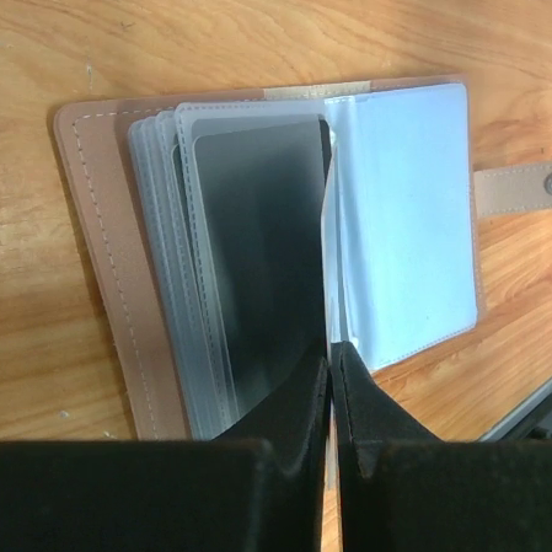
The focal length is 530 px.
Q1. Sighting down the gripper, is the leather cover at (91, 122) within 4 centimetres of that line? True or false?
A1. False

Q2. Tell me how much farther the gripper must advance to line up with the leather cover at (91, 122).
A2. 0.022 metres more.

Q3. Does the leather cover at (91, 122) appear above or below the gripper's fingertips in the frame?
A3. In the frame, the leather cover at (91, 122) is above the gripper's fingertips.

